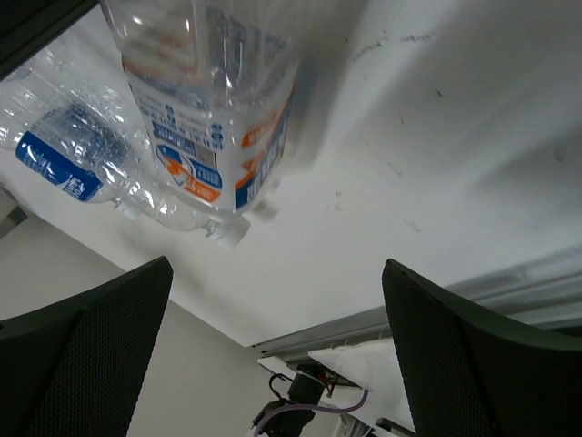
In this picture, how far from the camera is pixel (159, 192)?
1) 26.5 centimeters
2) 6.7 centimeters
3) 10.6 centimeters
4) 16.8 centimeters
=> 1) 26.5 centimeters
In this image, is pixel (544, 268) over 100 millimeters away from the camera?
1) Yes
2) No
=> 1) Yes
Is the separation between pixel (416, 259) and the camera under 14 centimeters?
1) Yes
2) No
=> 2) No
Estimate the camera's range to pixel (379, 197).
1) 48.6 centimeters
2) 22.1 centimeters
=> 2) 22.1 centimeters
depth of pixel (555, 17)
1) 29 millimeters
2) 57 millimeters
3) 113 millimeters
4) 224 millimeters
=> 3) 113 millimeters
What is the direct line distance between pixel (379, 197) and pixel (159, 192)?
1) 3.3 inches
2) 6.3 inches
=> 2) 6.3 inches
